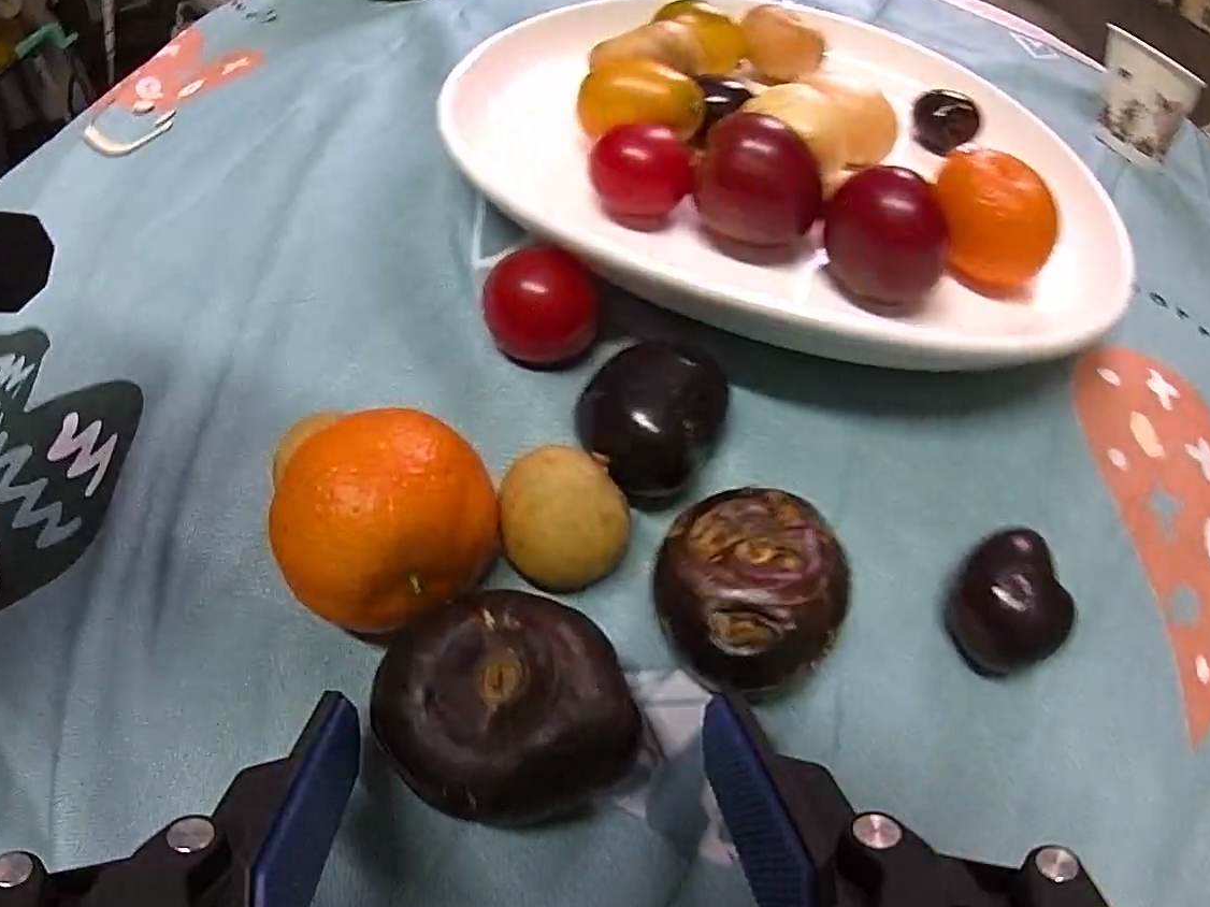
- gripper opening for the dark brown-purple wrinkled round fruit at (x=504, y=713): 44 mm
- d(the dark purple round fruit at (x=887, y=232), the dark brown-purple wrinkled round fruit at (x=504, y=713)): 148 mm
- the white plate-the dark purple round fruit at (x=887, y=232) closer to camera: the dark purple round fruit
